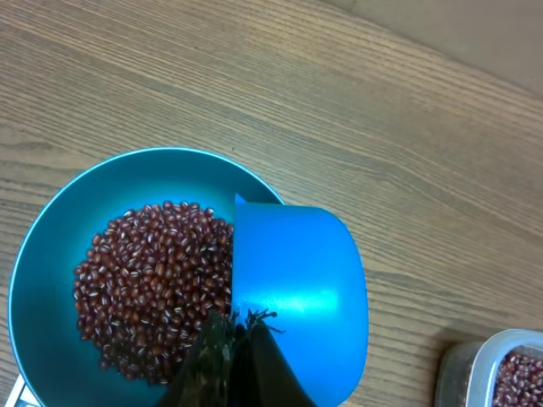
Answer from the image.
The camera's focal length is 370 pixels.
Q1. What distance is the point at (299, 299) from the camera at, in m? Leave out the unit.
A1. 0.108

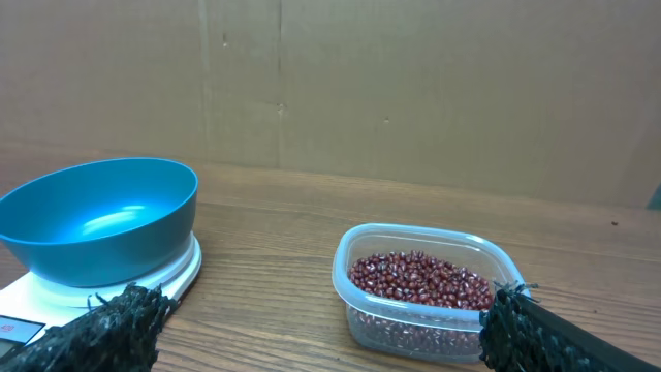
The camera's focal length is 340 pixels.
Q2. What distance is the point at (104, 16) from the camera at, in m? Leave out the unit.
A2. 0.586

